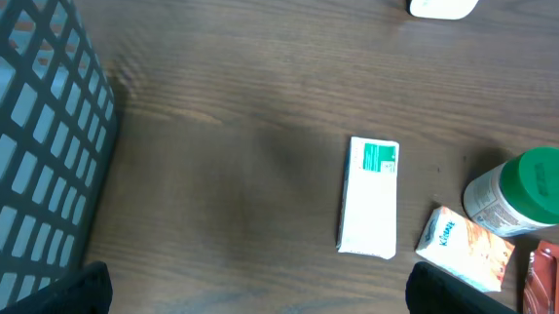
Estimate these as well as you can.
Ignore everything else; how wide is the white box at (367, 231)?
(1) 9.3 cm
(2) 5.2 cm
(2) 5.2 cm
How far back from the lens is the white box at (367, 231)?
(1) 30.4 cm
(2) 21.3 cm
(1) 30.4 cm
